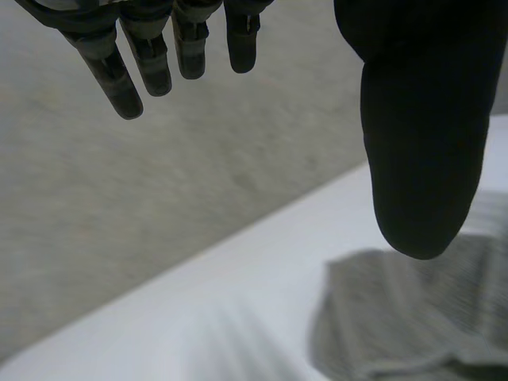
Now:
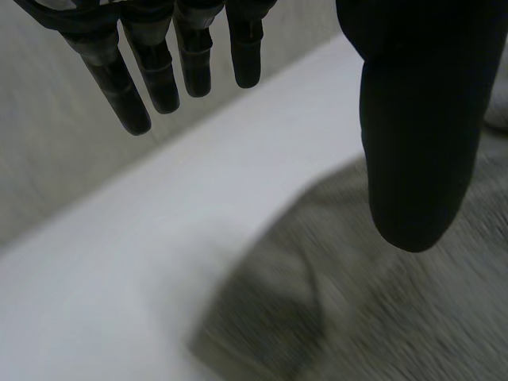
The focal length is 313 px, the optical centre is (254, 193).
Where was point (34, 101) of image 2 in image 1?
[150, 173]
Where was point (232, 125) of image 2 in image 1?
[307, 204]
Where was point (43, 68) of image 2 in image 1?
[161, 148]
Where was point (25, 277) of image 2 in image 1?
[115, 316]
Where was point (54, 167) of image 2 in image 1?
[153, 226]
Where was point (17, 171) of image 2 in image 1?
[126, 225]
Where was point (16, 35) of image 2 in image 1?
[148, 125]
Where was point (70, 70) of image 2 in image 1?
[179, 150]
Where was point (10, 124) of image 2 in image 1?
[130, 189]
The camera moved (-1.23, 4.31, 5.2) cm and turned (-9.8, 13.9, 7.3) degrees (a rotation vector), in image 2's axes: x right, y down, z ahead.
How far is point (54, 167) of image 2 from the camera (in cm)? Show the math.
In image 1: (153, 226)
Lens distortion: small
Without the rotation = (153, 226) rotated by (9.8, -13.9, -7.3) degrees = (64, 192)
Disparity in y = 192 - 167 = 25 px
Pixels from centre = 192 - 193 = -1 px
Depth = (focal length * move down - pixels from centre * move ahead) / disparity = (313 * 4.31 - (-1) * 5.2) / 25 = (1349.03 - (-5.2)) / 25 = 1354.23 / 25 = 54.2 cm
